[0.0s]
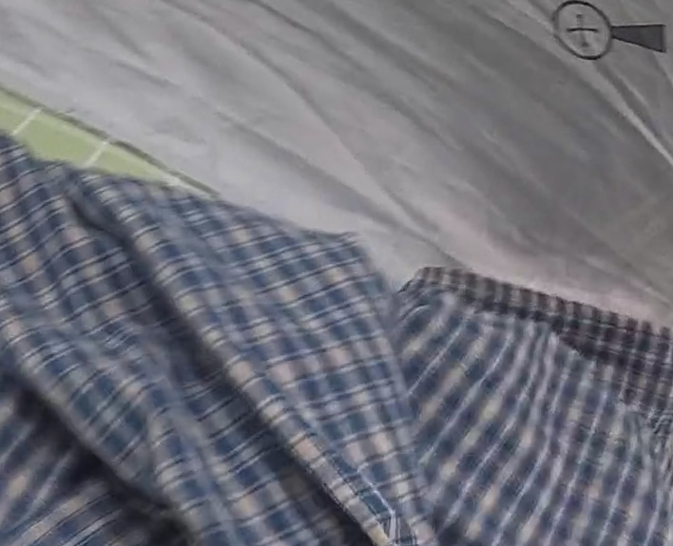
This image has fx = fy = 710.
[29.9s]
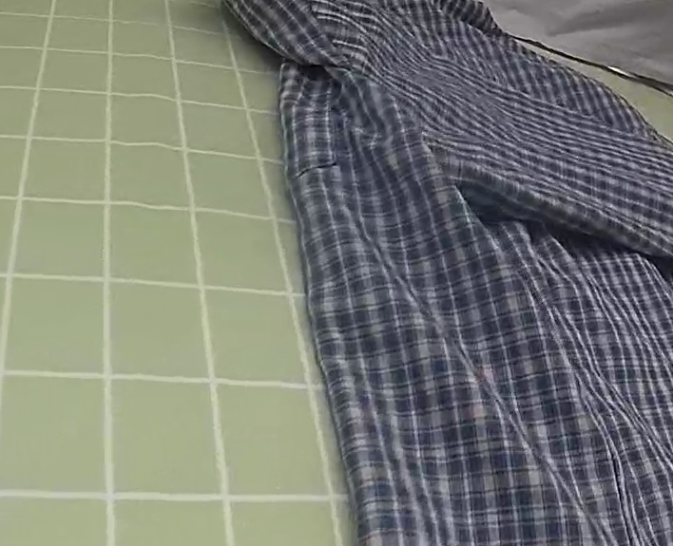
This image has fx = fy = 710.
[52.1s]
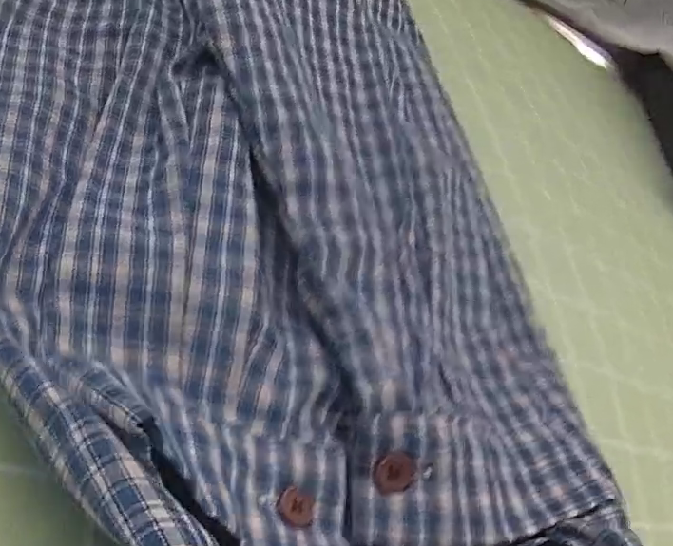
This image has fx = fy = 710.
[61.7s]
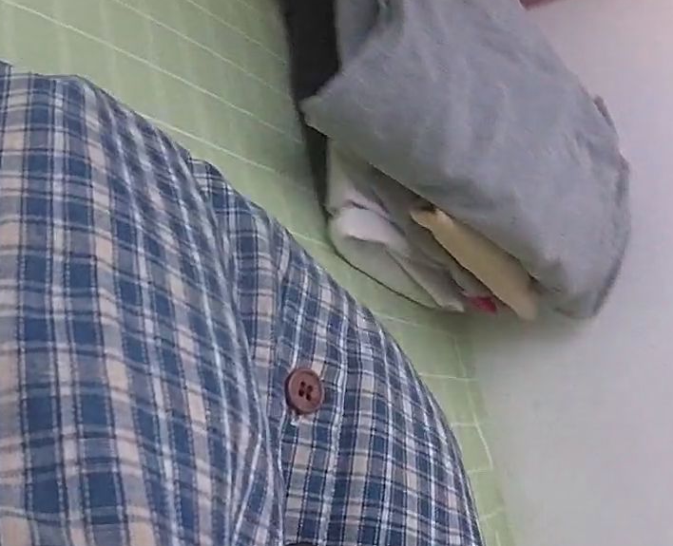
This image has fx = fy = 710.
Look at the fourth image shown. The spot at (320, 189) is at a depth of 586 millimetres.
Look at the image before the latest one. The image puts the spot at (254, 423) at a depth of 218 millimetres.
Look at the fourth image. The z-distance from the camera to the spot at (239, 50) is 560 millimetres.
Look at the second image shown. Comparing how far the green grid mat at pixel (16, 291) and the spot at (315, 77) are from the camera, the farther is the spot at (315, 77).
